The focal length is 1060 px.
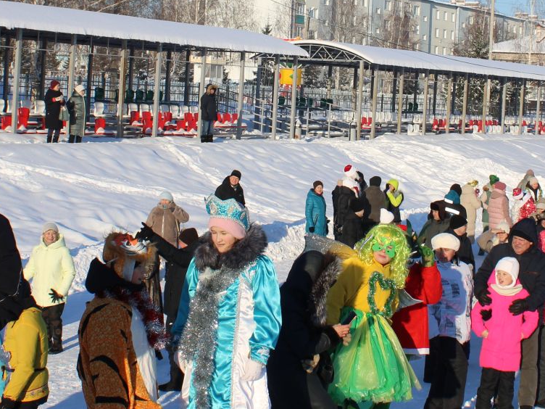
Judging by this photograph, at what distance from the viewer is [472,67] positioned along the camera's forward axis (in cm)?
4014

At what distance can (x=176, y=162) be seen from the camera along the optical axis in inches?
904

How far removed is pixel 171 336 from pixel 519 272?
8.89ft

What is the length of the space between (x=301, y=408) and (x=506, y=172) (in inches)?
1066

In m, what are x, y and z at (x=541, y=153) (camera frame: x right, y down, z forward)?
(9.60, -1.83, 37.96)

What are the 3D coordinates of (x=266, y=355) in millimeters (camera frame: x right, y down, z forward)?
(-30, 753, 5426)

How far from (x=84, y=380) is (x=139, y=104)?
79.1 feet

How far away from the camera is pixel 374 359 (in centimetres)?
640

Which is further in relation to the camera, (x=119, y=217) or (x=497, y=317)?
(x=119, y=217)

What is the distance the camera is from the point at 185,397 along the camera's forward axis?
18.2ft

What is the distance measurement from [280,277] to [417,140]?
18.9 m

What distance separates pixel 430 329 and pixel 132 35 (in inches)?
679

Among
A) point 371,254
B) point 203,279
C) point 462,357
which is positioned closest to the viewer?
point 203,279

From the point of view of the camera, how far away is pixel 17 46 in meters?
21.6

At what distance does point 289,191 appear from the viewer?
23192 mm

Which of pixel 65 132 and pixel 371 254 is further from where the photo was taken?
pixel 65 132

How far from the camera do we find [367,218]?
617 inches

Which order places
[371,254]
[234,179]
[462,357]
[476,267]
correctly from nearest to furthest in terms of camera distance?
[371,254]
[462,357]
[234,179]
[476,267]

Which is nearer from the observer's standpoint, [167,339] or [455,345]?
[167,339]

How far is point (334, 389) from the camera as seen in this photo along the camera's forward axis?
6.45 m

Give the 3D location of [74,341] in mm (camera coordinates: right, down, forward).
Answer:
(-1939, 1326, 10582)

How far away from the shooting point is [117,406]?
521 centimetres

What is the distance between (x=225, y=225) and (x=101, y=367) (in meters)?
0.90
